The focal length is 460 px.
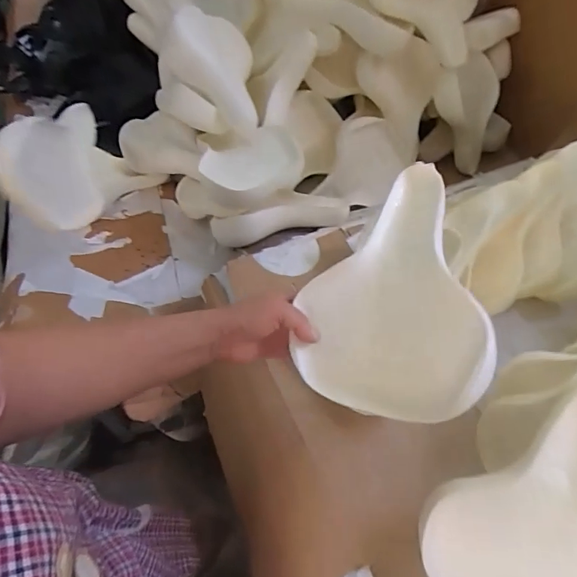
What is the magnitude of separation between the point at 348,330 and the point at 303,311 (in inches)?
1.94

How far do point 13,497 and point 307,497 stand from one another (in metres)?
0.431

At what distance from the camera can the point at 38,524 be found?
0.268m

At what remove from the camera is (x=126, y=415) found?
4.022 ft

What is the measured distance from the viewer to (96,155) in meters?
0.990

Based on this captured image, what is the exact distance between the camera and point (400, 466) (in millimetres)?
582

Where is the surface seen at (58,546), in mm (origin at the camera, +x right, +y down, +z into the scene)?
(-138, 155, 276)

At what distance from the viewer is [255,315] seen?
1.504 feet

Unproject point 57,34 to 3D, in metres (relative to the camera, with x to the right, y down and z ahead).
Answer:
(-0.607, -0.669, 1.212)

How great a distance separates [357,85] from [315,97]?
91 millimetres

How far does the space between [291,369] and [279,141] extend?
416 millimetres

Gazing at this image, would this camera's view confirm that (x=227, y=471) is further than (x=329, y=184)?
No

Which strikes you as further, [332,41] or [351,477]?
[332,41]

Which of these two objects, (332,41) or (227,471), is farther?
(332,41)

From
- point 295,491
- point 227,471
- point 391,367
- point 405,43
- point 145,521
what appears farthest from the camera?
point 405,43

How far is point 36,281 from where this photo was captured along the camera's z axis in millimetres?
879

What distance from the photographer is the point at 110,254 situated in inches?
35.90

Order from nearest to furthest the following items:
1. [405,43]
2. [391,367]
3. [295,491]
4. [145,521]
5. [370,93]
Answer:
1. [391,367]
2. [145,521]
3. [295,491]
4. [405,43]
5. [370,93]

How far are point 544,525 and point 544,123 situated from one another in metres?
0.862

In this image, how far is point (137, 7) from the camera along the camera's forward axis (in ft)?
3.478

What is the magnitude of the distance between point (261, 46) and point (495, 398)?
0.815m

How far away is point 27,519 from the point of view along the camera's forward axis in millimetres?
263

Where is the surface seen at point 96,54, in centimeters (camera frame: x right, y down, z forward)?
(-48.5, -58.9, 116.1)
